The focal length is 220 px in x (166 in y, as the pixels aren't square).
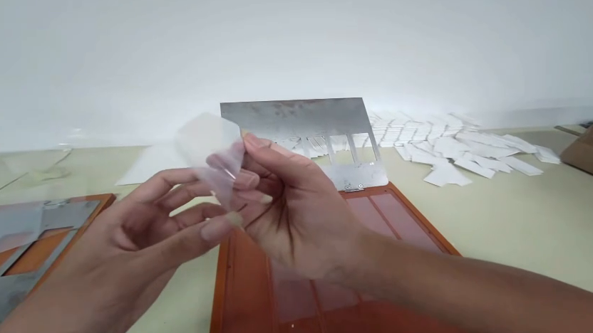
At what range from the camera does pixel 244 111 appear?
1.350ft

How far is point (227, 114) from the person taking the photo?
410 mm

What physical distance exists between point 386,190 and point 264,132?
0.263 metres

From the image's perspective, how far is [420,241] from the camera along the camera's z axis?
0.321 m

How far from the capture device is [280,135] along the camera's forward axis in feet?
1.360

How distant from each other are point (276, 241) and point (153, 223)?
0.293 feet

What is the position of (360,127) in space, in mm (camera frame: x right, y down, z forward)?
(128, -105, 433)

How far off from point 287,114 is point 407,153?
1.069 feet

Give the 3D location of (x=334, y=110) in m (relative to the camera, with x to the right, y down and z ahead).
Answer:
(0.075, -0.148, 0.431)

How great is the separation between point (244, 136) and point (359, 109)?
0.353 m

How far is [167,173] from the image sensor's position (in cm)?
16.4

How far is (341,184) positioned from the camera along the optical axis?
1.351 feet

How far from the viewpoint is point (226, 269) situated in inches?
11.47

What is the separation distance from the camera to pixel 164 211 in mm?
180

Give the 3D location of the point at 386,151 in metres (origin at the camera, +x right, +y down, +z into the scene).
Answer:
(0.226, -0.049, 0.554)

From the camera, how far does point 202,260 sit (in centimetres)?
32.5
